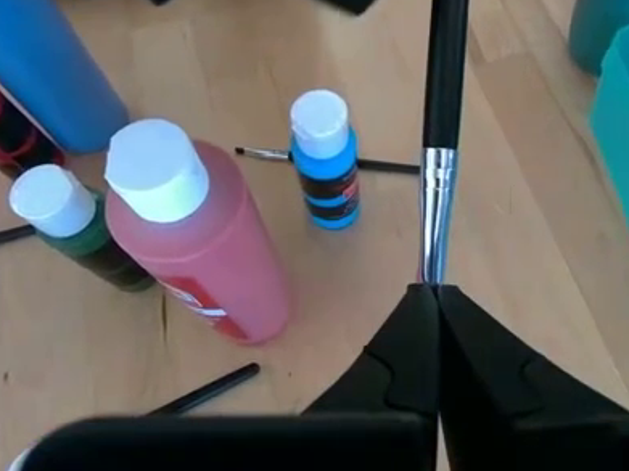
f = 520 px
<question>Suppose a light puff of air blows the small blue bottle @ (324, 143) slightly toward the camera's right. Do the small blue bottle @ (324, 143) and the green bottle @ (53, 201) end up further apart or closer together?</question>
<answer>Further apart</answer>
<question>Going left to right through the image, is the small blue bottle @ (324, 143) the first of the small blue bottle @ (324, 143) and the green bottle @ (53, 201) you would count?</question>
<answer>No</answer>
